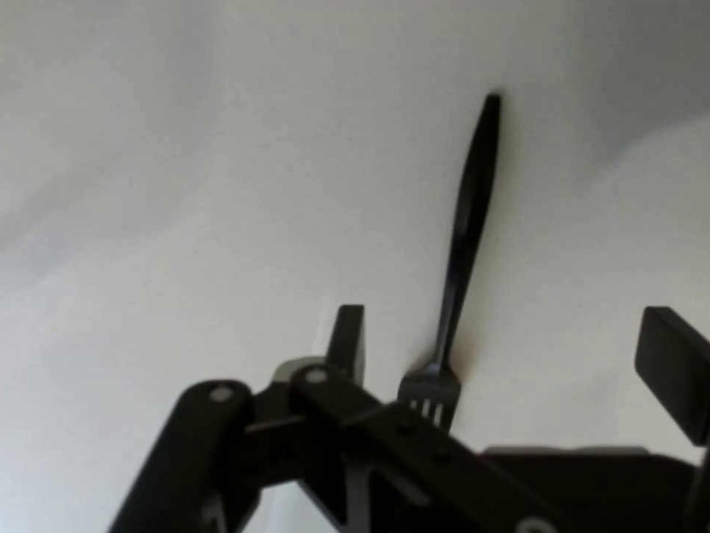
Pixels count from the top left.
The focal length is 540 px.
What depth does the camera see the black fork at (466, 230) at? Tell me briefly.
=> 172 mm or so.
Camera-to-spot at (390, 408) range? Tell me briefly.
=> Depth: 98 mm.
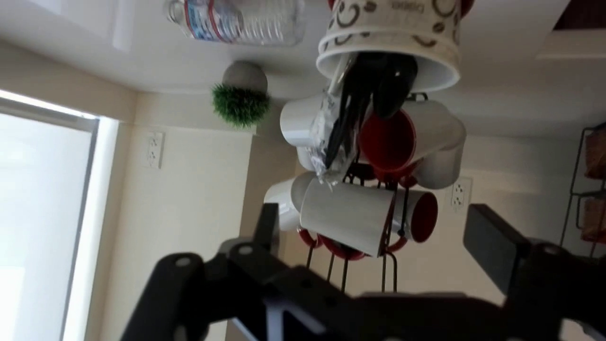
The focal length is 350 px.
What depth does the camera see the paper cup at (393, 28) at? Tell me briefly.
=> 177 mm or so.
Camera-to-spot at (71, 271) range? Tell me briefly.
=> Depth: 1105 mm.
